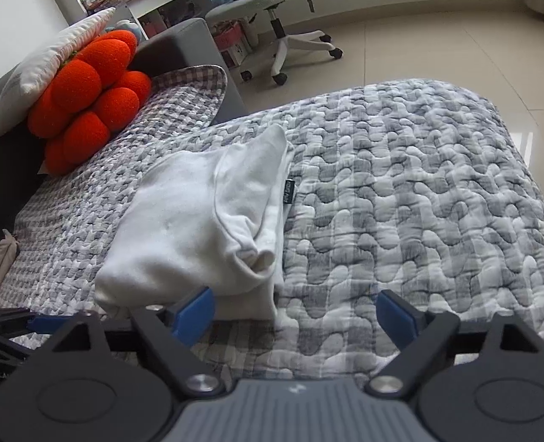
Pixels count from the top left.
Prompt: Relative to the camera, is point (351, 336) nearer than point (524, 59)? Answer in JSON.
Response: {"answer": true}

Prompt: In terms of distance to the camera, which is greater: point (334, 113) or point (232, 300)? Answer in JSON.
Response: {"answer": "point (334, 113)"}

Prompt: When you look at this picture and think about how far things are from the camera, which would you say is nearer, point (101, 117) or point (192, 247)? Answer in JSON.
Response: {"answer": "point (192, 247)"}

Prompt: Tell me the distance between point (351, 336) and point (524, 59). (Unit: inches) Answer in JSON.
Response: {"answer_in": 61.1}

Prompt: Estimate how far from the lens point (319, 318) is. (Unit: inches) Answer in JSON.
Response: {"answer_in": 7.7}

